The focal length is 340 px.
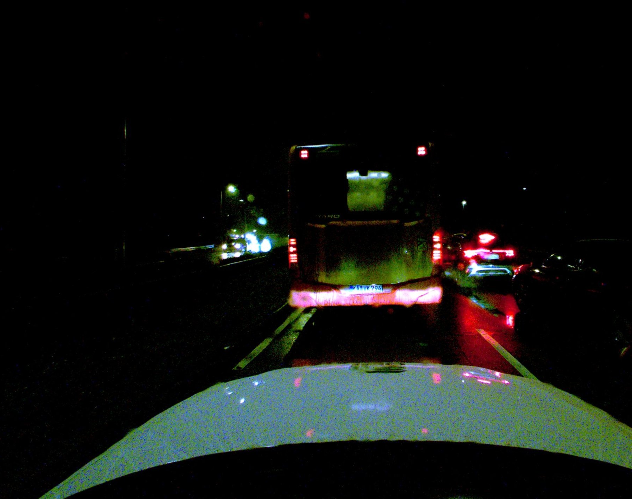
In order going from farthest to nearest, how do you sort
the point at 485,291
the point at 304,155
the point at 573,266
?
the point at 485,291 > the point at 304,155 > the point at 573,266

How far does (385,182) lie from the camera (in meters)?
5.33

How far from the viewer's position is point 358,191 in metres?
5.39

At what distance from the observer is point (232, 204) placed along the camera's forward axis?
5641 cm

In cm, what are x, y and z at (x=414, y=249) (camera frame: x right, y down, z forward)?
(159, 0, 531)

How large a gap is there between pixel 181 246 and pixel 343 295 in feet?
97.4

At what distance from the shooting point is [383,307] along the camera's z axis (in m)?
5.36

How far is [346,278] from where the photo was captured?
549cm

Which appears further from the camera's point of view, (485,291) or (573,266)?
(485,291)

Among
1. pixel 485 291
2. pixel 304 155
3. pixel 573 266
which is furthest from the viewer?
pixel 485 291

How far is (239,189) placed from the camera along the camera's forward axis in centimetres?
6842

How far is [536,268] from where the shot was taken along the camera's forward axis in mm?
5397

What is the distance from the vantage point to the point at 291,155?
18.4 feet

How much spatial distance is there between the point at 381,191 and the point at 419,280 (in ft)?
5.12

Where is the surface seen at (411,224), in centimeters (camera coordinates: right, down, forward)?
(154, -39, 528)

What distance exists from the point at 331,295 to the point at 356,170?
2.03 metres

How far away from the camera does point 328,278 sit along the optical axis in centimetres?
554

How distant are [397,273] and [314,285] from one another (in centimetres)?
135

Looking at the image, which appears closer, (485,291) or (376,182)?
(376,182)

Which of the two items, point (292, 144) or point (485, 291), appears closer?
point (292, 144)

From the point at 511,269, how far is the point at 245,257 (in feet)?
26.7

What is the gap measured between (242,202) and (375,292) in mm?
65438

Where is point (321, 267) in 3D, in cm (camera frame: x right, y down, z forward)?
(10, 29, 556)
